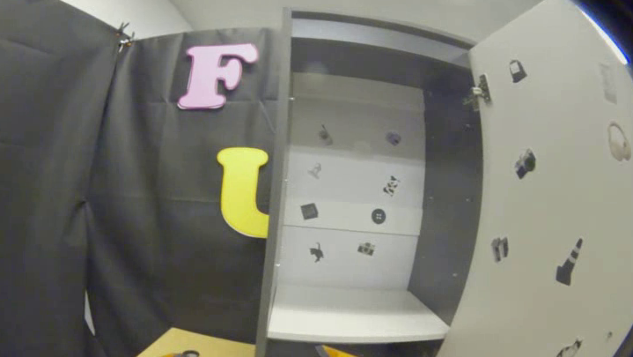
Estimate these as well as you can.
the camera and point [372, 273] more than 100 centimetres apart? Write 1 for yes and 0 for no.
0
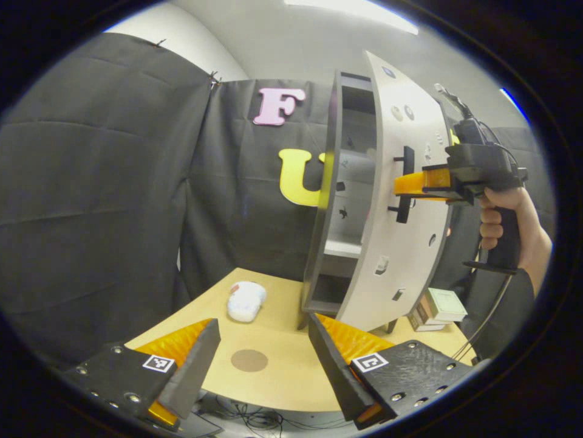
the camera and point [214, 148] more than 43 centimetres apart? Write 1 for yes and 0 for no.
1
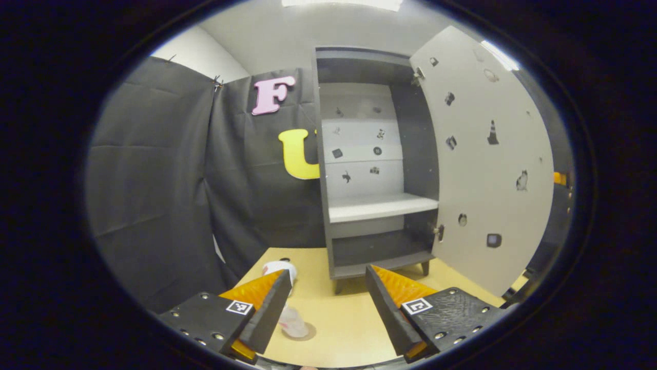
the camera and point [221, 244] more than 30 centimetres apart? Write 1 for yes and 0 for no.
1
